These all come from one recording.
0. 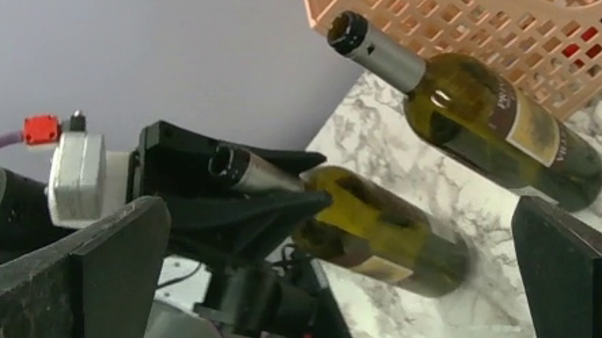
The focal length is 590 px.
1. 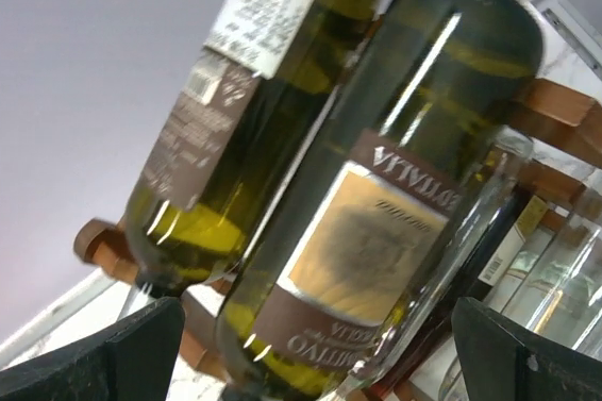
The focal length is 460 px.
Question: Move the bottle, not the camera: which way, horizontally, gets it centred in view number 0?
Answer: Left.

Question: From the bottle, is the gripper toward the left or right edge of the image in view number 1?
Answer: Left.

